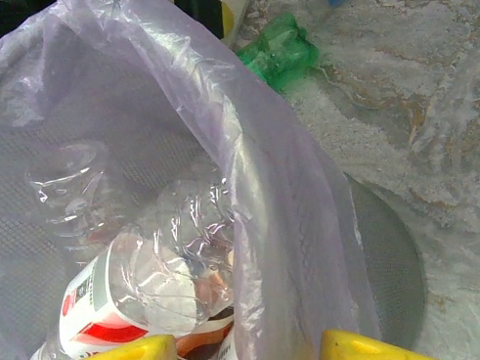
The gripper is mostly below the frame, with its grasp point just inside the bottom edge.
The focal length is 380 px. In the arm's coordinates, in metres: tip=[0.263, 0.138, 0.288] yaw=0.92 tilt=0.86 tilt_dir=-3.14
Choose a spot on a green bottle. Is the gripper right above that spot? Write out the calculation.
Green bottle: pixel (278, 54)
Spot straight below the gripper: (443, 300)
Offset right in the picture ~ -0.111 m
Offset up in the picture ~ 0.238 m
Picture right, in the arm's axes = (cos(yaw), sin(yaw)) = (cos(0.92), sin(0.92)) = (0.606, 0.796)
Picture up, in the arm's axes = (-sin(yaw), cos(yaw)) = (-0.796, 0.606)
Move = offset right * picture right + offset up * picture up = -0.111 * (0.606, 0.796) + 0.238 * (-0.796, 0.606) = (-0.257, 0.056) m
New position = tip + move = (0.263, 0.138) + (-0.257, 0.056) = (0.006, 0.194) m
Length of the move = sqrt((-0.257)**2 + 0.056**2) = 0.263 m
Lined up (within 0.02 m)? 0.263 >= 0.02, so no
